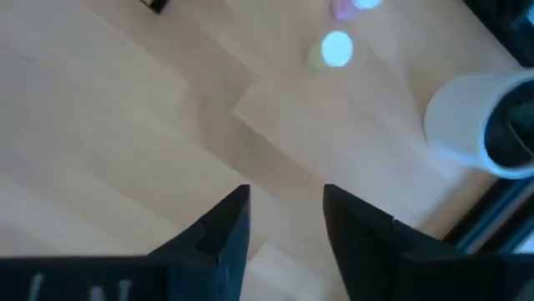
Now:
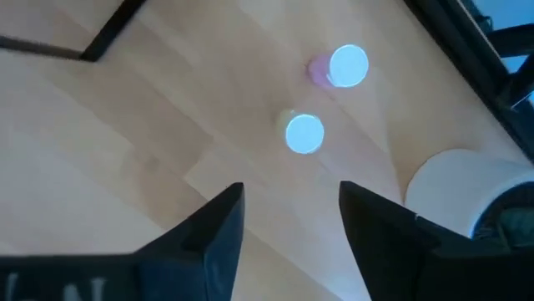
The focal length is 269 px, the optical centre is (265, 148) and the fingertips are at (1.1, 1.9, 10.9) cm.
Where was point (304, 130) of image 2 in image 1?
[336, 45]
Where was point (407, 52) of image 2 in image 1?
out of view
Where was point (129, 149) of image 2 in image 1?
[187, 90]
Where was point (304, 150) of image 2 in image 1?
[336, 63]
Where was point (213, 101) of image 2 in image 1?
[253, 42]
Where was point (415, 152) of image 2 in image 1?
[428, 78]
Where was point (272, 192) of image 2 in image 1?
[307, 119]
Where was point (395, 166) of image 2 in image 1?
[412, 94]
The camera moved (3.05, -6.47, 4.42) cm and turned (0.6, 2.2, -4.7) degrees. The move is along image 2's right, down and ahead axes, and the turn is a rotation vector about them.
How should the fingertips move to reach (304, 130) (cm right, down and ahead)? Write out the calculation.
Match in image 1: (336, 45)
Lens distortion: small
Corrected for the turn = (336, 45) rotated by (-0.6, -2.2, 4.7) degrees = (333, 55)
Disparity in y = 55 - 130 = -75 px
Pixels from centre = 55 - 148 = -93 px
Depth = (focal length * move down - pixels from centre * move ahead) / disparity = (269 * (-6.47) - (-93) * 4.42) / (-75) = (-1740.43 - (-411.06)) / (-75) = -1329.37 / (-75) = 17.7 cm
Right of the camera = (x - centre x) * depth / focal length = (304 - 265) * 17.7 / 269 = 2.6 cm
Down from the camera = (y - centre y) * depth / focal length = (130 - 148) * 17.7 / 269 = -1.2 cm
From the fingertips = (right, down, depth) - fingertips = (2.6, -1.2, 17.7) - (1.1, 1.9, 10.9) = (1.5, -3.1, 6.8) cm
Would the fingertips close on that exact spot? no
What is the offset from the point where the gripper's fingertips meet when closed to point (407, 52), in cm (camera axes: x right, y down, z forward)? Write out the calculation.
Match in image 1: out of view, so can't triangulate
Depth by eye ≈ 23.7 cm
Right of the camera ≈ 12.7 cm
Down from the camera ≈ -8.6 cm
From the fingertips = (right, down, depth) - fingertips = (12.7, -8.6, 23.7) - (1.1, 1.9, 10.9) = (11.6, -10.5, 12.8) cm
Would the fingertips close on that exact spot? no
